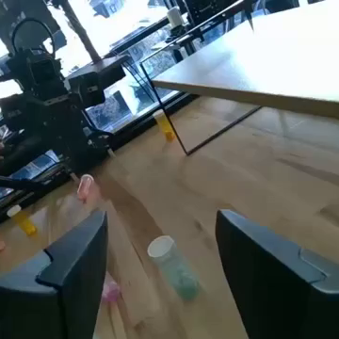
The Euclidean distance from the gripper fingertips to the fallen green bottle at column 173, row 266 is 0.19 m.
